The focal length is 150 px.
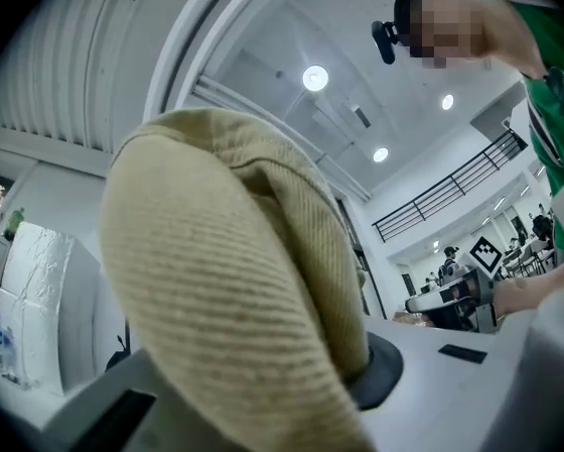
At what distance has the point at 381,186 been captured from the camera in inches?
193.79

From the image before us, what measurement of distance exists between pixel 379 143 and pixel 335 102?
2029 millimetres

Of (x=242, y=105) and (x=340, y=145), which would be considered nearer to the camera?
(x=242, y=105)

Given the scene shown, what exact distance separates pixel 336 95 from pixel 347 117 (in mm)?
677

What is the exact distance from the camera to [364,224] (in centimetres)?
434.0

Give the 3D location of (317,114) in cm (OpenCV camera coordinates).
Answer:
(83.2, -277.8, 322.5)

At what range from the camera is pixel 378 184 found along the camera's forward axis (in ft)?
16.74

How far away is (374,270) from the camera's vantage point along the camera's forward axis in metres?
3.54

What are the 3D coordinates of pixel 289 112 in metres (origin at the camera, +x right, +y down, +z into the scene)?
(0.131, -2.715, 3.160)

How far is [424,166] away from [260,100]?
17.708 ft

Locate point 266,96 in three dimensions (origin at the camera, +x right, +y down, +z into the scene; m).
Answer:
(-0.411, -2.928, 2.857)

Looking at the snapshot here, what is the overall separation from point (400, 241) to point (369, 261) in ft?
4.88

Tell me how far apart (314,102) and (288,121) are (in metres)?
0.78

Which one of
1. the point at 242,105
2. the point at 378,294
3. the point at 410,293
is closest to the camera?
the point at 242,105

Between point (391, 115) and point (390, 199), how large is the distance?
2.75 meters

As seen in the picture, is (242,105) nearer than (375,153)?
Yes

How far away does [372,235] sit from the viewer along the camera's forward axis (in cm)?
427.4

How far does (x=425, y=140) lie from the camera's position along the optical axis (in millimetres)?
3607

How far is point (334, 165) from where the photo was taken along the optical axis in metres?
4.02

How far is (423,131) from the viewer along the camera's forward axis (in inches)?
133.83

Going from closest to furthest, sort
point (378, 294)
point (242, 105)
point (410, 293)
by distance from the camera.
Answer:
point (242, 105)
point (378, 294)
point (410, 293)

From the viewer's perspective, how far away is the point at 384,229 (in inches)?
178.24
